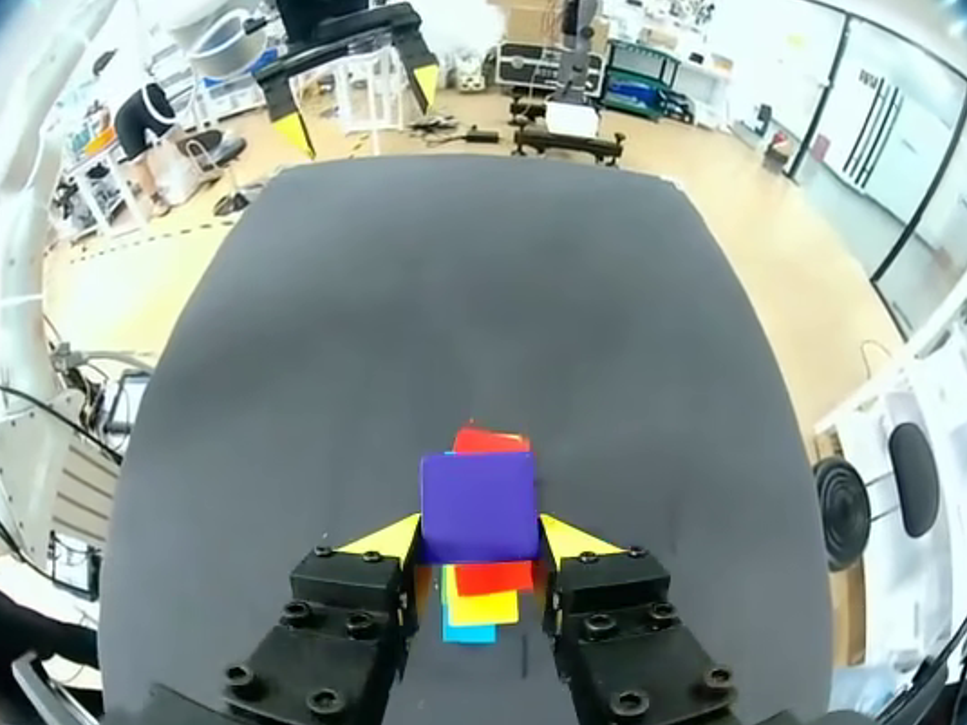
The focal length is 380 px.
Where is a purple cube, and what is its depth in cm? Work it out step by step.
Pixel: (479, 512)
Endpoints: (422, 509), (536, 506)
Apparent span = √((536 − 422)² + (509 − 506)²) = 114 px
Actual span ≈ 2.9 cm
Distance = focal length × actual span ÷ apparent span = 380 × 2.9 ÷ 114 = 9.7 cm
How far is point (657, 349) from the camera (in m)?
0.337
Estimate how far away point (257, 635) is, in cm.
18.6
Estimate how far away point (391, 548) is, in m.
0.080
